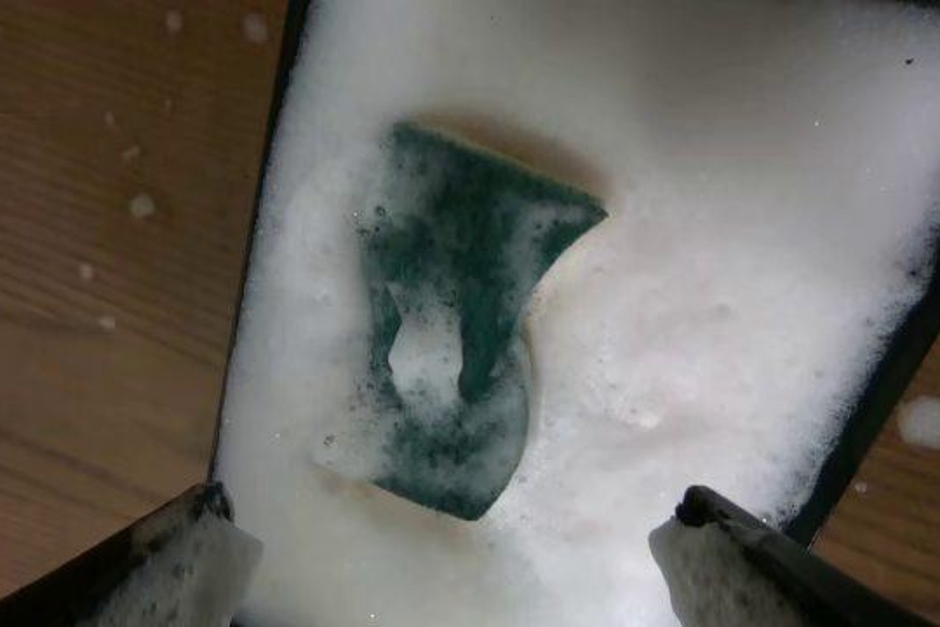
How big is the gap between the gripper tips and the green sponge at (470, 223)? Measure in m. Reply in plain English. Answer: The gap from the gripper tips to the green sponge at (470, 223) is around 0.103 metres.
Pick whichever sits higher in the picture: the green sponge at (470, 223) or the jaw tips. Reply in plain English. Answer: In the picture, the green sponge at (470, 223) appears higher than the jaw tips.
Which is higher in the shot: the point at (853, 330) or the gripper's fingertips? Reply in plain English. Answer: The point at (853, 330) is higher in the shot.
